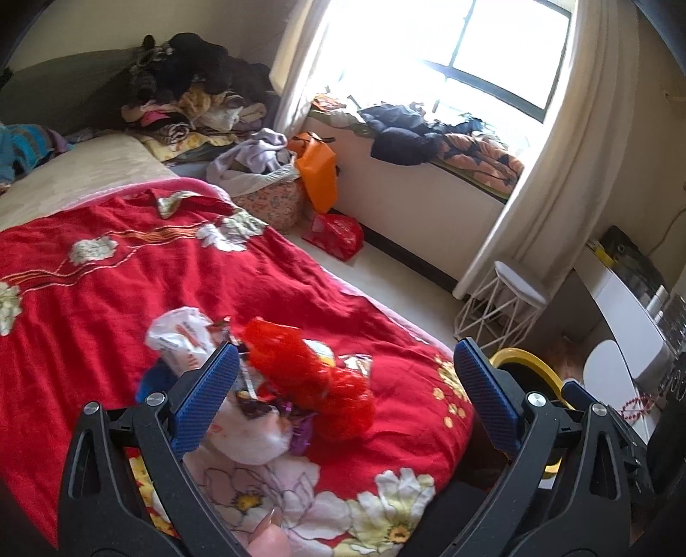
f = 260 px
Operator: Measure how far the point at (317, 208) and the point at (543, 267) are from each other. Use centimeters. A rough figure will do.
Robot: It's about 131 centimeters.
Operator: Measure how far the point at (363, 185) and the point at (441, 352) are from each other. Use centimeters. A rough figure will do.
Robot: It's about 136 centimeters.
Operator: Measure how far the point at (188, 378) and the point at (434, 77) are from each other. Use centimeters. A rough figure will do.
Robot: It's about 236 centimeters.
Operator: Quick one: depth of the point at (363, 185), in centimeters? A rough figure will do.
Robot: Maybe 157 centimeters.
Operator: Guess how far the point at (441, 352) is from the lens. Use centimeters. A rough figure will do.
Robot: It's 38 centimeters away.
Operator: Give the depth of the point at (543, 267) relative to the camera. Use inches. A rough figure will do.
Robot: 43 inches.
